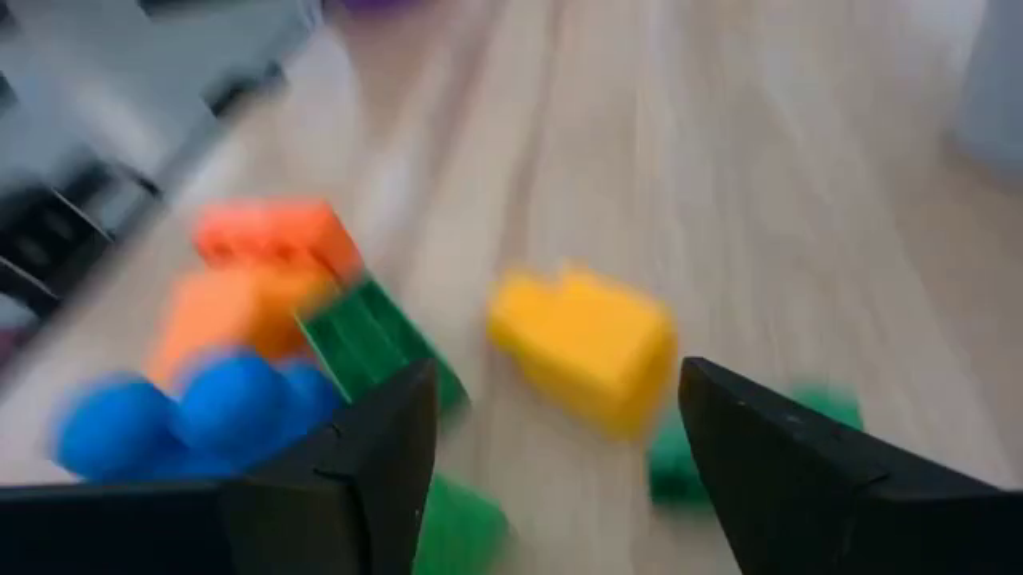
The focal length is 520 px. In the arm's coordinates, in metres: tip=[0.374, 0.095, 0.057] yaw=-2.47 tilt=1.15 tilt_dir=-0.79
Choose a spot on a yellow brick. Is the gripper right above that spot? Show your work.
Yellow brick: at (584, 345)
Going straight down, the gripper lands at: (600, 489)
Error right in the image ≈ 0.003 m
Error up in the image ≈ 0.027 m
Image right, in the arm's axes = (cos(yaw), sin(yaw)) = (cos(-2.47), sin(-2.47)) = (-0.783, -0.622)
Image up, in the arm's axes = (-sin(yaw), cos(yaw)) = (0.622, -0.783)
Move = error right × image right + error up × image up = 0.003 × (-0.783, -0.622) + 0.027 × (0.622, -0.783) = (0.014, -0.023) m
Target = tip + move = (0.374, 0.095) + (0.014, -0.023) = (0.388, 0.072) m
Distance to move = √(0.014² + (-0.023)²) = 0.027 m
Lined up (within 0.02 m)? 0.027 ≥ 0.02, so no
